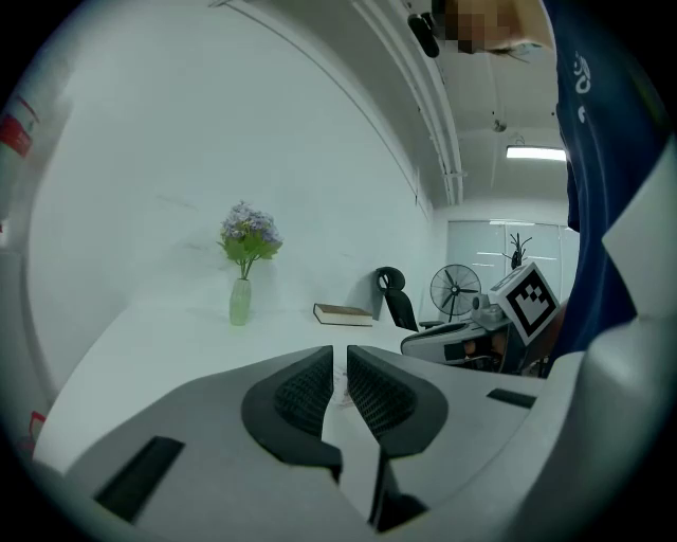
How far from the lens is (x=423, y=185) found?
2.438m

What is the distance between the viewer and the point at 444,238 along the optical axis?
9.513 feet

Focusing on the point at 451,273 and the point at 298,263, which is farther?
the point at 451,273

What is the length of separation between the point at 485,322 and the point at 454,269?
289.2 cm

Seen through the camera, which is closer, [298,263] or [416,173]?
[298,263]

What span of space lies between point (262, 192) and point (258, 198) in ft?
0.102

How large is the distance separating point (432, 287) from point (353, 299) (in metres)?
2.234

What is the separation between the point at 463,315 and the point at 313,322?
114.74 inches

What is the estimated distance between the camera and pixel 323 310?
24.29 inches

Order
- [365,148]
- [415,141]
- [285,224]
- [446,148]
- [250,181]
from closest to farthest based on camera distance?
[250,181], [285,224], [365,148], [446,148], [415,141]

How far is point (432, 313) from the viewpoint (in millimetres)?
2733

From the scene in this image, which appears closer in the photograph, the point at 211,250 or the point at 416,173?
the point at 211,250

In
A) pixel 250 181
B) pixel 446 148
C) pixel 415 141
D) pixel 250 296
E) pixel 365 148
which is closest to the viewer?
pixel 250 296

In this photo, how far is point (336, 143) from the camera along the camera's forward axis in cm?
79.5

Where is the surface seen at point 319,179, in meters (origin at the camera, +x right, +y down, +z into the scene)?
(-0.100, -0.451, 0.731)

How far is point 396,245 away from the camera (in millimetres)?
1501

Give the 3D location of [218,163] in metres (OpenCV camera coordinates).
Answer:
(-0.401, -0.350, 0.392)

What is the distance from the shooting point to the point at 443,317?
102.68 inches

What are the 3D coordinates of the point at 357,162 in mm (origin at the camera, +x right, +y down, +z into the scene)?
(114, -723, 955)

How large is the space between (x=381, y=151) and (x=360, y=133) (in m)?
0.336

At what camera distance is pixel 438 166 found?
2491 millimetres

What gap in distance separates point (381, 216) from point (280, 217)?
2.915 feet

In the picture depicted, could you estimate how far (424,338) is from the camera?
18.0cm
